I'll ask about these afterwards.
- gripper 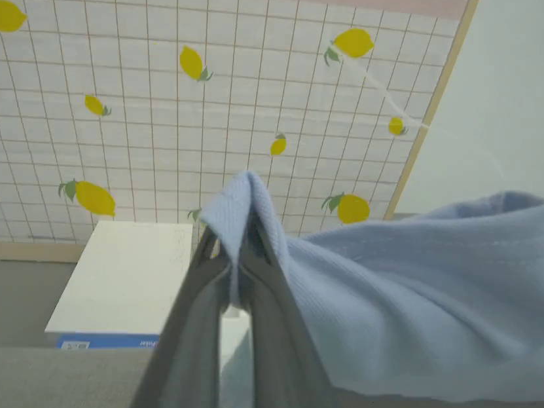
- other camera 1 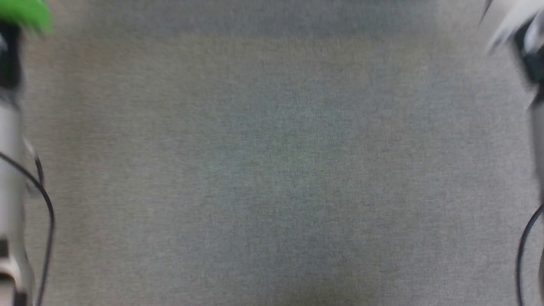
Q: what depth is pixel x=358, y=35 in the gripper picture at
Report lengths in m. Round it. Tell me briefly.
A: The distance from the camera to pixel x=358, y=35 in the gripper picture is 0.54 m.
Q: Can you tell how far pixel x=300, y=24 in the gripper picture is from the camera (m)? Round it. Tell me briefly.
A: The estimated depth of pixel x=300, y=24 in the gripper picture from the camera is 0.51 m.
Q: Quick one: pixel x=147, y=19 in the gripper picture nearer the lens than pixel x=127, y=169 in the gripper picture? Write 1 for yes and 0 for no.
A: 1
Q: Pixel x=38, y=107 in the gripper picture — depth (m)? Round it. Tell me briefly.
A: The estimated depth of pixel x=38, y=107 in the gripper picture from the camera is 0.50 m.
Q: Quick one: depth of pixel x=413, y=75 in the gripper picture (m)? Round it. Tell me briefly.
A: Along the camera's viewing axis, pixel x=413, y=75 in the gripper picture is 0.59 m out.
